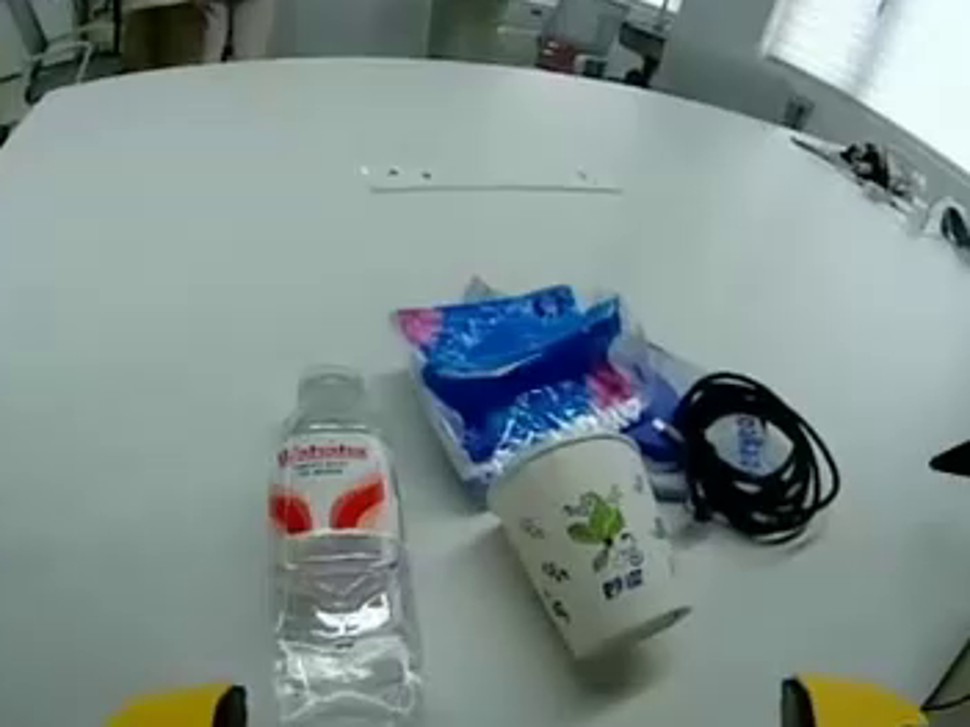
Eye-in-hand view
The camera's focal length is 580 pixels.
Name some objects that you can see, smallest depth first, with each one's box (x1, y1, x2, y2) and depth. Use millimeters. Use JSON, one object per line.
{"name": "white paper cup", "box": [489, 434, 691, 658], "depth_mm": 224}
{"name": "blue plastic package", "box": [395, 285, 647, 487], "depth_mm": 292}
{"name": "coiled black cable", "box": [674, 373, 840, 545], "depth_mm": 310}

